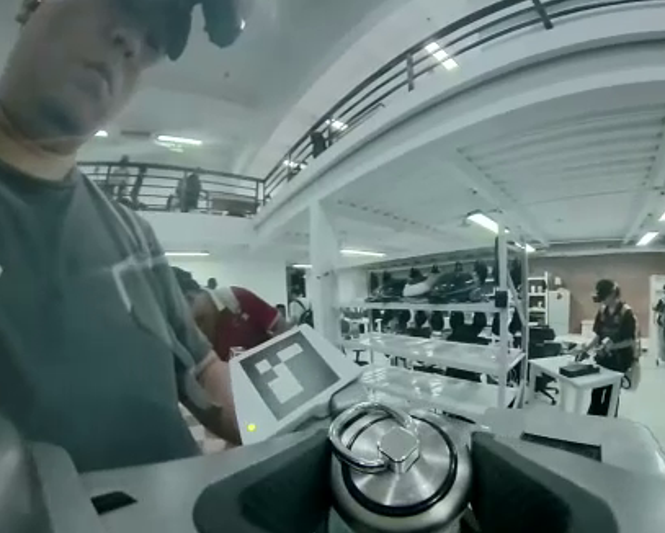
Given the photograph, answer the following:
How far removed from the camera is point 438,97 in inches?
61.84

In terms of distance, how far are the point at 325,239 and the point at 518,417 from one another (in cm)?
268.5

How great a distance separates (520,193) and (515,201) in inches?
12.47

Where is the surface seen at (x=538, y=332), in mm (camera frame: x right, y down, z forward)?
(2440, 726, 2199)

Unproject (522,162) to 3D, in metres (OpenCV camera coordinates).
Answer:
(1.917, -1.228, 2.100)

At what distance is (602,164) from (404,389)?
10.510 ft

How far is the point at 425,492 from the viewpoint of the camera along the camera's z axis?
49 millimetres

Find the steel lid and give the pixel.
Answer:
(394, 458)

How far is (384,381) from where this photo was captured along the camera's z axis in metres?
2.344

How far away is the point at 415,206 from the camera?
12.536 ft

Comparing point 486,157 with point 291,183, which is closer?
point 486,157

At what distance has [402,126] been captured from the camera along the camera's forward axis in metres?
1.947

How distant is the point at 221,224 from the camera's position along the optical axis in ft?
17.497

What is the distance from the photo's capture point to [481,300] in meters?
1.574

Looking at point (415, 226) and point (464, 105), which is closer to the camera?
point (464, 105)

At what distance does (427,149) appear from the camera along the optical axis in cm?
183.9

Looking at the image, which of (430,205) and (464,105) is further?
(430,205)

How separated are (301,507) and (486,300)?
73.11 inches
